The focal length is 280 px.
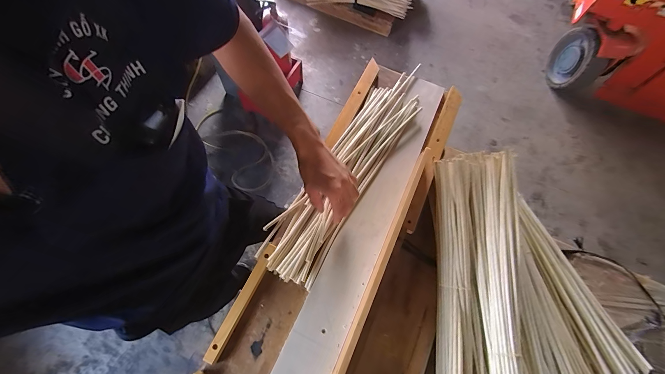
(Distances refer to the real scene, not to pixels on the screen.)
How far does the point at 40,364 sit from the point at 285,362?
54.82 inches

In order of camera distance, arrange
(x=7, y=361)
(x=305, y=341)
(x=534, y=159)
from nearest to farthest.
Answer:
(x=305, y=341) → (x=7, y=361) → (x=534, y=159)

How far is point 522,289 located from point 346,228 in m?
0.414

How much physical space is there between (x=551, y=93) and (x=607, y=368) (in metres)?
1.921

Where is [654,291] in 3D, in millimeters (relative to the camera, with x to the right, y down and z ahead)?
(822, 266, 718)

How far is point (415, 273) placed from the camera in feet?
2.227

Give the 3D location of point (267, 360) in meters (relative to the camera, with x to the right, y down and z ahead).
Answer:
(-0.118, 0.314, 0.509)

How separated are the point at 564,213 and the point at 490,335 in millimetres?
1514

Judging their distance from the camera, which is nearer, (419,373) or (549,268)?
(419,373)

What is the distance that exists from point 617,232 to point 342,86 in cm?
181.7

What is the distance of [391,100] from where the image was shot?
722 millimetres

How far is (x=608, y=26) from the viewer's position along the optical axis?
5.456 ft

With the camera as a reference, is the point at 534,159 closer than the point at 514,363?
No

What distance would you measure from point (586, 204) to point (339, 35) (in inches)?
74.45

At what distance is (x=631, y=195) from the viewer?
166.0 centimetres

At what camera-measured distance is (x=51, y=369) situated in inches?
46.40

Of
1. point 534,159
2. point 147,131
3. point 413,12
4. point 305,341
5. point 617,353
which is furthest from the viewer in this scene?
point 413,12

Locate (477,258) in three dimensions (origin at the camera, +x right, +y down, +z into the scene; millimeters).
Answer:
(302, 150, 588)

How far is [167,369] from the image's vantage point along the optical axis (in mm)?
1190

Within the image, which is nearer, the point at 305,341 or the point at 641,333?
the point at 305,341

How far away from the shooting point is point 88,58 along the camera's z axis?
19.9 cm

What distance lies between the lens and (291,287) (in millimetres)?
554

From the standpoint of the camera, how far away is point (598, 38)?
5.580 ft
